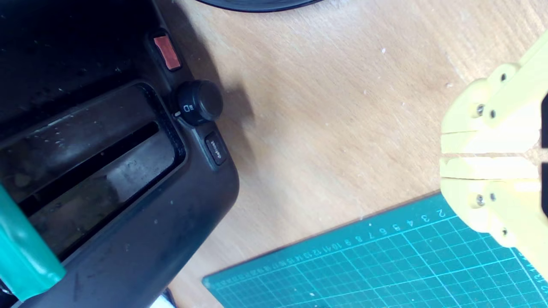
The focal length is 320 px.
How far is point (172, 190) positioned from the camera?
258mm

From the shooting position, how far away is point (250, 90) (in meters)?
0.315

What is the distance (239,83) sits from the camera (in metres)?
0.317

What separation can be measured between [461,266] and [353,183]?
5.02 inches

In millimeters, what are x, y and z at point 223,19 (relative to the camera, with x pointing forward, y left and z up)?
(292, 37, 128)

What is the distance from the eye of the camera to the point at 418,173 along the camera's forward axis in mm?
280

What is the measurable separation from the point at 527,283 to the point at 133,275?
337 millimetres

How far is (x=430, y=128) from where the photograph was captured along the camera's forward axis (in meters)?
0.259

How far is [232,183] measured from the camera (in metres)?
0.323

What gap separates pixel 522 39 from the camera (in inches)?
8.08

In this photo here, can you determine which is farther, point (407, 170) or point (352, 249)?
point (352, 249)

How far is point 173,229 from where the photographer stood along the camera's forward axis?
25.6 cm

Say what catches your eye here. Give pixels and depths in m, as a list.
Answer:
- toaster (106, 179): 0.214 m

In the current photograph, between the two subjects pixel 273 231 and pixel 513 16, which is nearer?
pixel 513 16

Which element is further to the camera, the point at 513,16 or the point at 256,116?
the point at 256,116

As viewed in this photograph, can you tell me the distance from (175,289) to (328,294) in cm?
30.9

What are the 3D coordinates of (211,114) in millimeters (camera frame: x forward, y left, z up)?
(264, 44, 39)

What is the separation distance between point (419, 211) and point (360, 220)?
5.8cm
